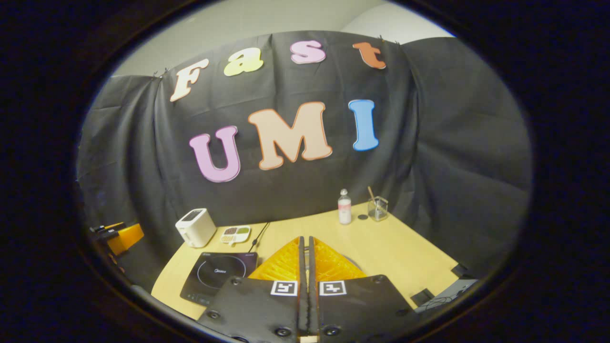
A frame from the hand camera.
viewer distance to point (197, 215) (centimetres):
62
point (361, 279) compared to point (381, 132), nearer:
point (361, 279)
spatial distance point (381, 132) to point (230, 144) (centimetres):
79
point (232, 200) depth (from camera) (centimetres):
74
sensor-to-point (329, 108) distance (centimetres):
68
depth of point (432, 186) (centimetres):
66
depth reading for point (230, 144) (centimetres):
66
